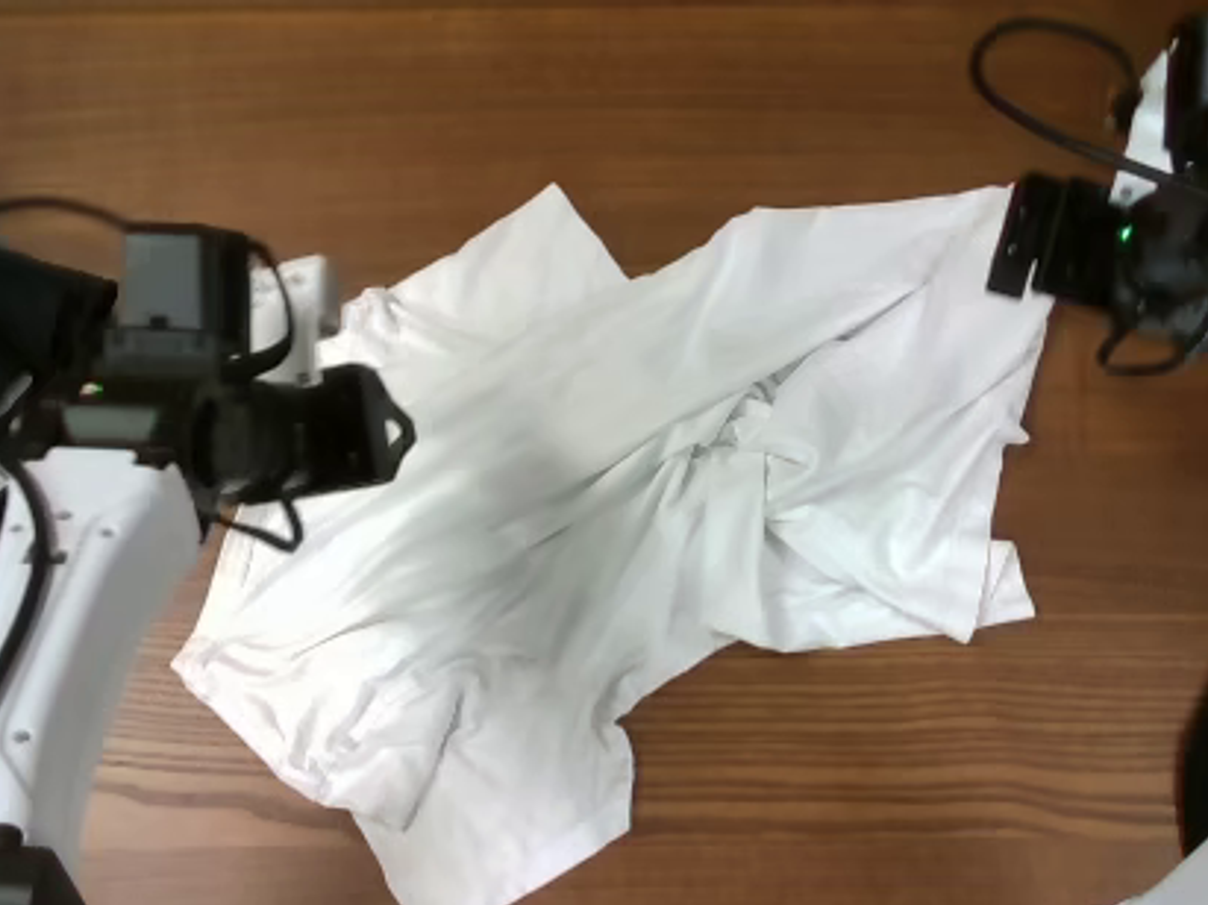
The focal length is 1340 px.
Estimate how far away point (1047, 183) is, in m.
0.740
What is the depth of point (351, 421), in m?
0.716
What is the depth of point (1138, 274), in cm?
67.9
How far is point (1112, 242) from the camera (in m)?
0.700
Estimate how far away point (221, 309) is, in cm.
63.2
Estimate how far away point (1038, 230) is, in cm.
74.1
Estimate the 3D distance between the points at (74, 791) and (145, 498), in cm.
11.8
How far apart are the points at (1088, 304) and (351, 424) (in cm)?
40.2
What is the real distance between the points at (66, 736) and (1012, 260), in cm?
54.5
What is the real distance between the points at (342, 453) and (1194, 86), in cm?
45.9
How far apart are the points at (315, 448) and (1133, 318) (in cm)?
44.5
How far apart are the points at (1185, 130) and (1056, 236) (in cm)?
10.0
